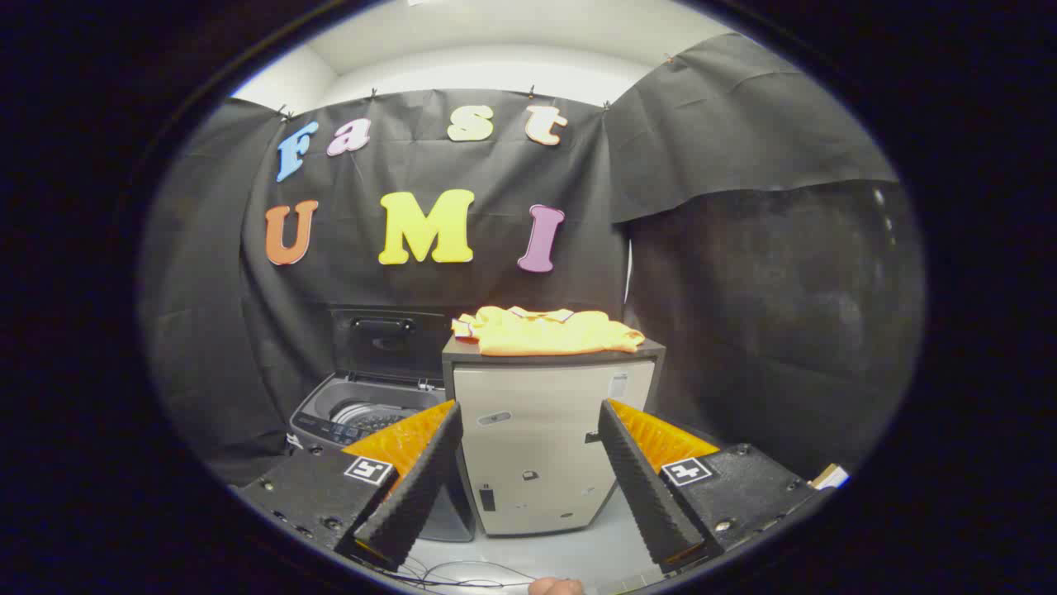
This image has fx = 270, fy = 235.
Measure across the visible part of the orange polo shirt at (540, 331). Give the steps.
Physical span ≈ 36.8 cm
Edge pixels: (451, 329), (643, 335)
Span in pixels = √((643 − 451)² + (335 − 329)²) = 192 px
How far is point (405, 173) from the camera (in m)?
0.840
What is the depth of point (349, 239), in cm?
83.6
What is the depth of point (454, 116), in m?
0.835
